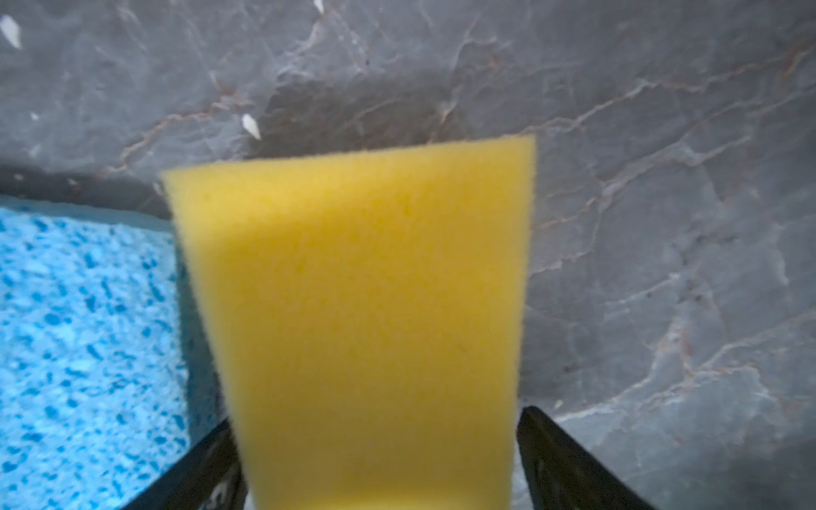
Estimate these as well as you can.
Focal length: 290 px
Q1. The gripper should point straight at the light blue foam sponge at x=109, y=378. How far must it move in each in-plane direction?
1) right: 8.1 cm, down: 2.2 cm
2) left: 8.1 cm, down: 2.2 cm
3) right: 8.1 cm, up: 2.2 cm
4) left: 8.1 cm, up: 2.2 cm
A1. 4

